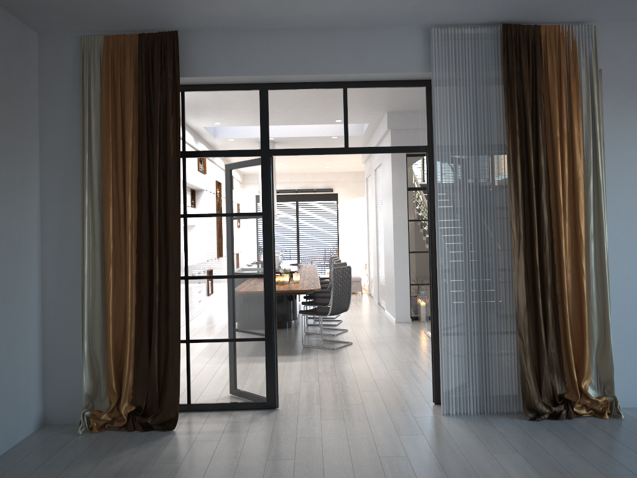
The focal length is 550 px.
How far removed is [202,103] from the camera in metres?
4.59

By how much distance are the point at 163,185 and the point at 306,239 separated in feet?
43.6

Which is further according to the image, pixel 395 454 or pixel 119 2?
pixel 119 2

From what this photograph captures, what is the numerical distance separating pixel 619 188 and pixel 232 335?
3.35 m

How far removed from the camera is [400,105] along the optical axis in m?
4.61

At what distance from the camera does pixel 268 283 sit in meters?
4.56

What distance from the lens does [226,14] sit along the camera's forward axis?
4.09 metres

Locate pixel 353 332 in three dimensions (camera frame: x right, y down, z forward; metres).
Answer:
(0.50, 1.56, 8.02)

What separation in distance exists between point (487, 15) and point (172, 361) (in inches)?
140

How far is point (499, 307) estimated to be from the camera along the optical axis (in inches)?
170

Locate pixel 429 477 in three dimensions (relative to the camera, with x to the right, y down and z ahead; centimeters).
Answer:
(65, 147, 322)

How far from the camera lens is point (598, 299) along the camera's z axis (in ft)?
14.1

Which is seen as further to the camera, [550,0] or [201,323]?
[201,323]

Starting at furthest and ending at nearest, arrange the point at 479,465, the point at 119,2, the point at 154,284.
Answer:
1. the point at 154,284
2. the point at 119,2
3. the point at 479,465

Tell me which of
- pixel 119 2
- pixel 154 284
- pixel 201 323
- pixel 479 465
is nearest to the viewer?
pixel 479 465

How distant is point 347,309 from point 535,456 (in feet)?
12.7

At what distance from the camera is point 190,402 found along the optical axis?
455 cm

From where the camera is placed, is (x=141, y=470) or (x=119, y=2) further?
(x=119, y=2)

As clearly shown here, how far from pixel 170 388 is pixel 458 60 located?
336 centimetres

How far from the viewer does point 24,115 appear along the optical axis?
13.6ft

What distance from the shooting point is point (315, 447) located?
3.71 metres

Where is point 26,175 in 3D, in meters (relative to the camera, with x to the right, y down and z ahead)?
(-2.19, -0.37, 4.14)

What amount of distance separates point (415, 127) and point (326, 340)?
147 inches
